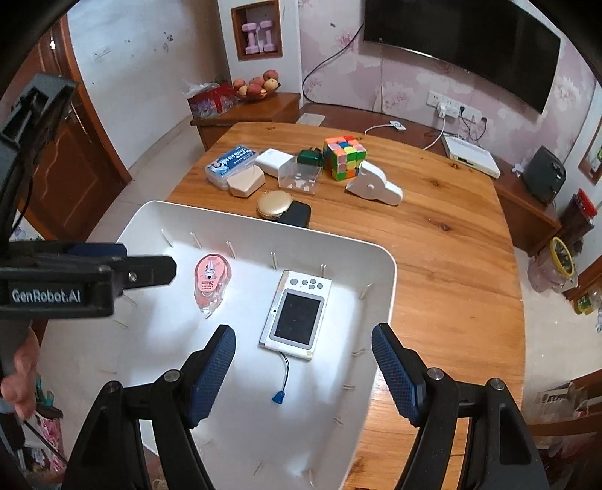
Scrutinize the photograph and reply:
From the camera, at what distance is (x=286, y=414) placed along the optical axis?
0.665 feet

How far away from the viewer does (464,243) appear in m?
0.300

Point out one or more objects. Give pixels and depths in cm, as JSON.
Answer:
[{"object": "black charger", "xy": [297, 214], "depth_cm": 30.1}, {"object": "white bin", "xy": [388, 271], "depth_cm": 19.7}, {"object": "colour cube", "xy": [344, 156], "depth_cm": 32.6}, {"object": "pink correction-tape dispenser", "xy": [211, 281], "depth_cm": 26.0}, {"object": "gold compact", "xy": [274, 204], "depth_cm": 31.9}, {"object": "white flat gadget", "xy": [374, 185], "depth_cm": 31.5}]

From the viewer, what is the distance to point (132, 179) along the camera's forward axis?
1513mm

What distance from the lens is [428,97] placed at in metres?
0.883

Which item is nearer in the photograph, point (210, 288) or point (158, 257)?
point (158, 257)

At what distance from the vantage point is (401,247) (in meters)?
0.298

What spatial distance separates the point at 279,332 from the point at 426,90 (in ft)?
4.514

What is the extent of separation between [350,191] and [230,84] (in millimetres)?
1146

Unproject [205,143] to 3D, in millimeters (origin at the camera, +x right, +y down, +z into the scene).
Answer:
(-546, -676, 1068)

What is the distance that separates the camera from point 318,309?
23.2cm

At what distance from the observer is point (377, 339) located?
4.18 inches

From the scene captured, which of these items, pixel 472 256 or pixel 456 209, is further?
pixel 456 209

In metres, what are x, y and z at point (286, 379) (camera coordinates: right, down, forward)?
(-0.019, 0.117, 0.221)

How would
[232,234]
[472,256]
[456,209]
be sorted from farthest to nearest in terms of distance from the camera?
[456,209] → [472,256] → [232,234]

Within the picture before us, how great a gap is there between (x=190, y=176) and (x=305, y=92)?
116.7 centimetres

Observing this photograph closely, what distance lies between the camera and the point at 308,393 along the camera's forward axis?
0.213 m

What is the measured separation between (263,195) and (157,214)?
168 mm
